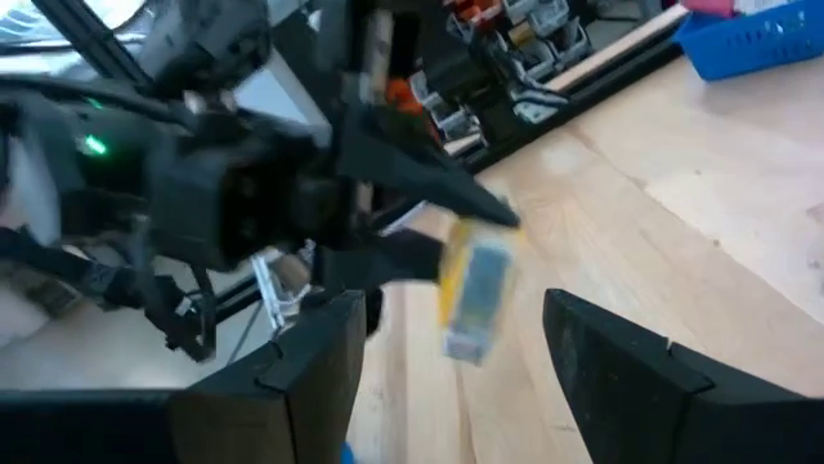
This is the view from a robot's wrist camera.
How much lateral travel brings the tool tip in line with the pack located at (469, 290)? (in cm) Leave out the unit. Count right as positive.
0.9
